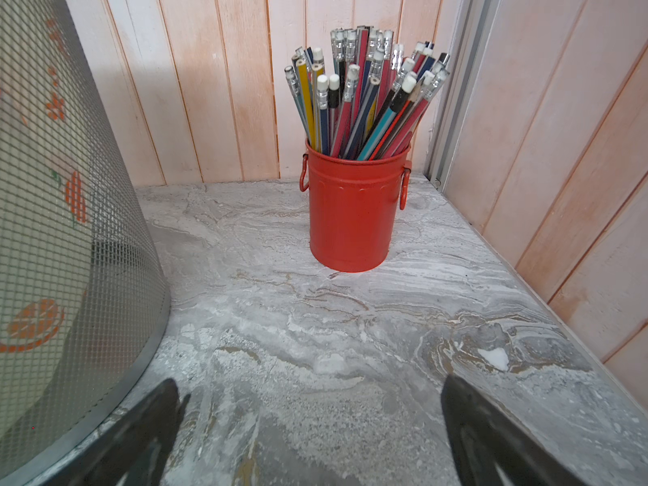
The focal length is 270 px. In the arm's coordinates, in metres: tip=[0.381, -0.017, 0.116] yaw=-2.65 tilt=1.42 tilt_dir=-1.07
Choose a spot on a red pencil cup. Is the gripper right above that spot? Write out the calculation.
Red pencil cup: pixel (351, 218)
Where the gripper would land: below the picture
Error right in the picture ~ 0.031 m
Error up in the picture ~ 0.170 m
Picture right, in the arm's axes = (cos(yaw), sin(yaw)) = (cos(-2.65), sin(-2.65)) = (-0.882, -0.472)
Picture up, in the arm's axes = (-sin(yaw), cos(yaw)) = (0.472, -0.882)
Move = error right * picture right + error up * picture up = 0.031 * (-0.882, -0.472) + 0.170 * (0.472, -0.882) = (0.053, -0.165) m
New position = tip + move = (0.381, -0.017) + (0.053, -0.165) = (0.434, -0.182) m
Length of the move = sqrt(0.053**2 + (-0.165)**2) = 0.173 m
Lined up (within 0.02 m)? 0.173 >= 0.02, so no
